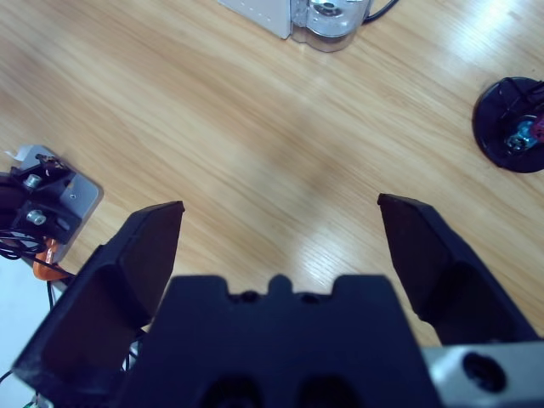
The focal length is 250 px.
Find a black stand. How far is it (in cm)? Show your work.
Location: (512, 127)
Edge pixels: (507, 77), (507, 169)
Apparent size = 169 - 77 = 92 px
True size: about 10.5 cm
Depth = focal length * true size / apparent size = 250 * 10.5 / 92 = 28.5 cm
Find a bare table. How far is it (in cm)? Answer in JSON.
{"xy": [239, 119], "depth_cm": 30.1}
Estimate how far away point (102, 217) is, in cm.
30.4
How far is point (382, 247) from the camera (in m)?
0.288
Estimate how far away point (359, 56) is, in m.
0.296
